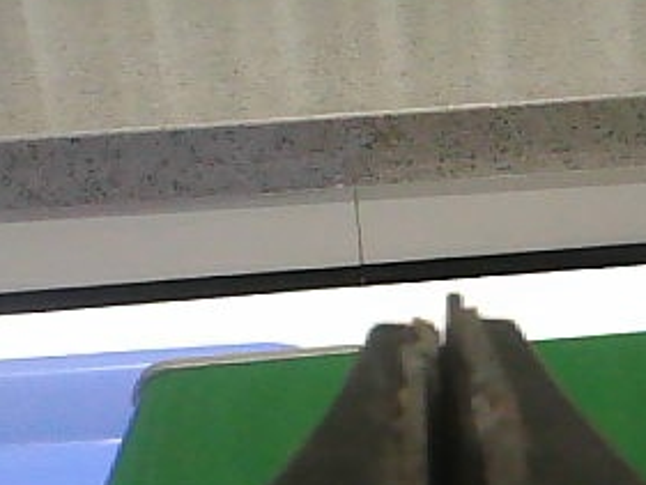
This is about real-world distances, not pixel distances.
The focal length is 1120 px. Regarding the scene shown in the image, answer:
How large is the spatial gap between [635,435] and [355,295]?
10.25 inches

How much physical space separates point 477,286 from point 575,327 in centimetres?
6.5

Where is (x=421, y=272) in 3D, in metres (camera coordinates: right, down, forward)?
(0.053, 0.016, 0.603)

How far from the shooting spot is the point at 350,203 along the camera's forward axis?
1.927ft

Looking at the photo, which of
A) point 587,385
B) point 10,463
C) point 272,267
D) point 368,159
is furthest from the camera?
point 272,267

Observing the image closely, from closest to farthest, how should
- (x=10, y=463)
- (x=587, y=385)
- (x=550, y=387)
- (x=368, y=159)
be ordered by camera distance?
1. (x=550, y=387)
2. (x=587, y=385)
3. (x=10, y=463)
4. (x=368, y=159)

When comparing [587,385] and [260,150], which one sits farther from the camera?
[260,150]

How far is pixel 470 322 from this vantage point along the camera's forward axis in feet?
0.38

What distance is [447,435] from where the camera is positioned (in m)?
0.11

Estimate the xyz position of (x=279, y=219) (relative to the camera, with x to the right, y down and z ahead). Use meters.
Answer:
(-0.023, -0.012, 0.594)

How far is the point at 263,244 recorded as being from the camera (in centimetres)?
60.3

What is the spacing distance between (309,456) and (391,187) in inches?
19.31

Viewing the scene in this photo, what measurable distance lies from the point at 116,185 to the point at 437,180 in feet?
0.54

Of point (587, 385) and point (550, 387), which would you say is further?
point (587, 385)

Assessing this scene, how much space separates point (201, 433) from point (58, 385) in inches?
5.57

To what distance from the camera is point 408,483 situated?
0.09 m

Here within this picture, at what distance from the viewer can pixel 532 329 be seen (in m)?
0.54

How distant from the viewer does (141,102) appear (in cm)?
61.1

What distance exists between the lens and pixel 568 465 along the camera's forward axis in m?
0.09

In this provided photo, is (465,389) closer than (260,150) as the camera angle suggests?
Yes

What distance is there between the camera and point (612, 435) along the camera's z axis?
34.3 centimetres

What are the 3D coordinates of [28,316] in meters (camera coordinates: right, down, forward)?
(-0.151, 0.037, 0.610)

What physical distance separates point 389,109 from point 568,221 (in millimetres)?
114
